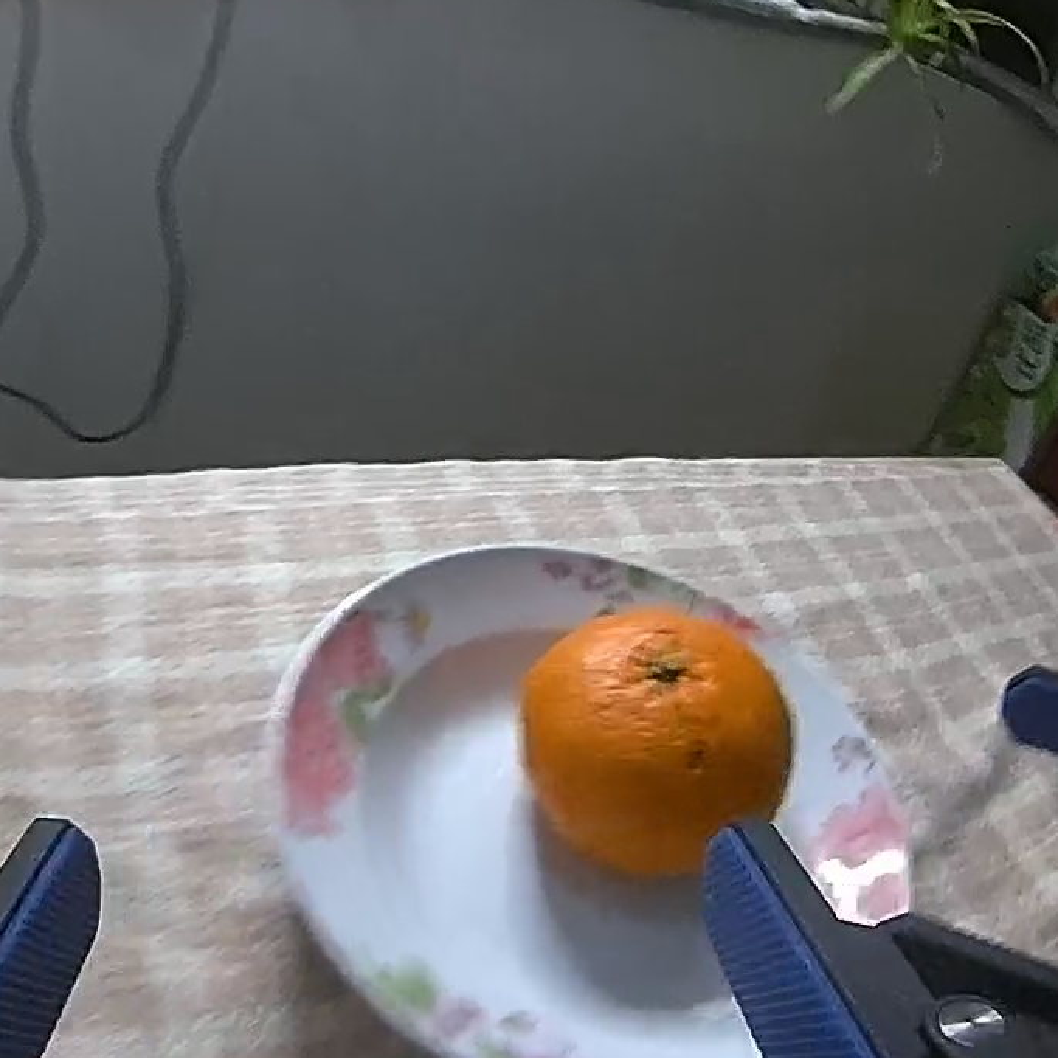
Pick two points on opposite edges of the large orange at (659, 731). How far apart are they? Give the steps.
Actual size: about 6.9 cm
Opposite edges: (544, 817), (761, 657)
Size in pixels = sqrt((761 - 544)^2 + (817 - 657)^2) = 270 px
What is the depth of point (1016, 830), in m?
0.287
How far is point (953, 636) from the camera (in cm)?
36.5
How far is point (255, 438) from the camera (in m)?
0.684
